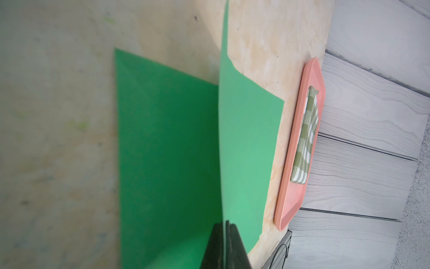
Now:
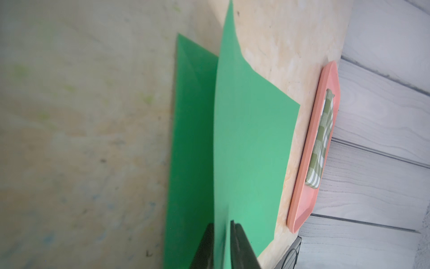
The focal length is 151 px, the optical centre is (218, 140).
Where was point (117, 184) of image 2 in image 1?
[49, 224]
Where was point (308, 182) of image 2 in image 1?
[294, 180]
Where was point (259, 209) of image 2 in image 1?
[240, 214]
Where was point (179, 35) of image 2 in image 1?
[116, 50]
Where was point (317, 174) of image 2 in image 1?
[303, 170]
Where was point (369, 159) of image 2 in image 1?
[354, 153]
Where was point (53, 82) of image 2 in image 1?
out of view
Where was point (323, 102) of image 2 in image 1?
[305, 100]
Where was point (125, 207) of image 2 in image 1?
[64, 246]
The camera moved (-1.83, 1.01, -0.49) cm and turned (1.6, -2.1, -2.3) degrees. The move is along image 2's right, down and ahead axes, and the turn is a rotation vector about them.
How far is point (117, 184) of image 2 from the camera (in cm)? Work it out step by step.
Same point in image 1: (49, 224)
Lens distortion: small, but non-square pixels can throw off triangulation
Estimated depth: about 5.8 cm
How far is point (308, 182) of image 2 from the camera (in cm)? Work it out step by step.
Same point in image 1: (294, 180)
Lens distortion: small
With the camera's turn undone = (294, 180) rotated by (-1.6, 2.1, 2.3) degrees = (300, 189)
Shift in x = 300 - 308 = -8 px, too small to triangulate
Estimated depth: about 27.2 cm
